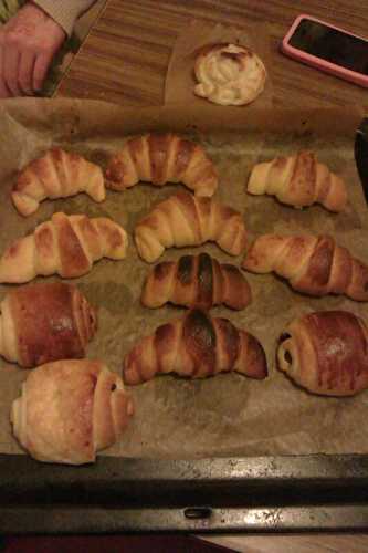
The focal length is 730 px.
Operator: Is the baked croissant @ column 196, row 350 at a shallower depth than the parchment paper @ column 206, row 38? (Y/N)
Robot: Y
Operator: What's the depth to the spot at column 333, row 187? (Unit: centimeters)
Robot: 78
Operator: Compute the depth of the round bread roll @ column 229, row 74 in camera coordinates. (Unit: centimeters)
Robot: 83
Operator: depth of the spot at column 107, row 256
(Unit: centimeters)
Robot: 76
Operator: What is the distance between the baked croissant @ column 196, row 350 and the parchment paper @ column 206, row 38, measured point to point? (Unit: centimeters)
Robot: 41
